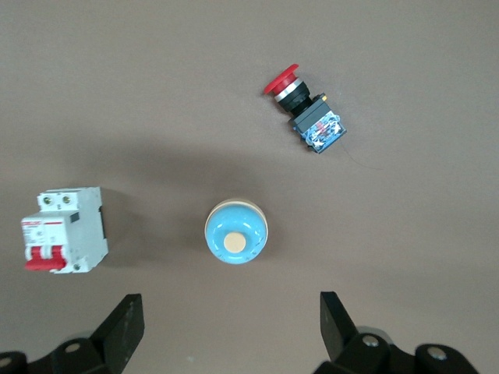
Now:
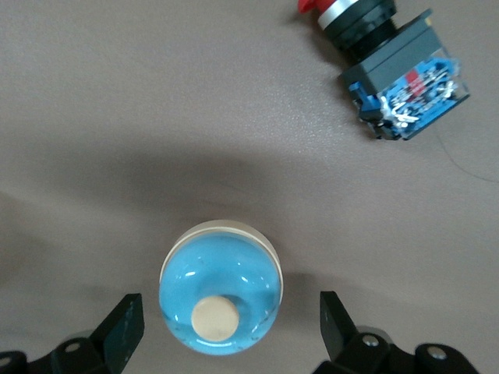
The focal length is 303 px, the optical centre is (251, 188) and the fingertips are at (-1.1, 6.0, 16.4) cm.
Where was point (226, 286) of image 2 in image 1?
[239, 228]
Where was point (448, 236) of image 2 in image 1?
[356, 199]
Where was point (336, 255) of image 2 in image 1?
[296, 214]
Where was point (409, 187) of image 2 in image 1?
[331, 174]
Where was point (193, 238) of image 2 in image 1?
[221, 207]
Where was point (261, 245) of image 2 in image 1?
[255, 209]
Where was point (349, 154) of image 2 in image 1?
[298, 159]
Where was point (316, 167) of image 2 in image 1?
[281, 166]
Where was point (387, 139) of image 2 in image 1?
[314, 152]
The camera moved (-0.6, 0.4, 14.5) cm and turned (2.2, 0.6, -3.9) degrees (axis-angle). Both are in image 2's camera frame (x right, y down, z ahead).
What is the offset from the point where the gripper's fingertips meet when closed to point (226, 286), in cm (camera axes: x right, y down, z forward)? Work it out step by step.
Match in image 1: (239, 228)
Lens distortion: small
Without the rotation = (239, 228) rotated by (-2.2, -0.6, 3.9) degrees = (233, 239)
Shift in y = 239 - 286 = -47 px
Pixels from centre = 239 - 188 = 51 px
Depth = (focal length * move down - pixels from centre * move ahead) / shift = (303 * 0.4 - 51 * 14.5) / (-47) = (121.2 - 739.5) / (-47) = -618.3 / (-47) = 13.2 cm
Right of the camera = (x - centre x) * depth / focal length = (226 - 251) * 13.2 / 303 = -1.1 cm
Down from the camera = (y - centre y) * depth / focal length = (286 - 188) * 13.2 / 303 = 4.3 cm
From the fingertips = (right, down, depth) - fingertips = (-1.1, 4.3, 13.2) - (-1.1, 6.0, 16.4) = (0.0, -1.7, -3.2) cm
Would closing now pinch that exact spot? no
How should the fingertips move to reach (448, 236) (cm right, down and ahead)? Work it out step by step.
Match in image 1: (356, 199)
Lens distortion: small
Without the rotation = (356, 199) rotated by (-2.2, -0.6, 3.9) degrees = (351, 218)
Shift in x = 351 - 448 = -97 px
Pixels from centre = 351 - 251 = 100 px
Depth = (focal length * move right - pixels from centre * move ahead) / shift = (303 * (-0.6) - 100 * 14.5) / (-97) = (-181.8 - 1450) / (-97) = -1631.8 / (-97) = 16.8 cm
Right of the camera ~ 11.1 cm
Down from the camera ~ 2.7 cm
From the fingertips = (right, down, depth) - fingertips = (11.1, 2.7, 16.8) - (-1.1, 6.0, 16.4) = (12.2, -3.3, 0.4) cm
Would closing now pinch that exact spot? no
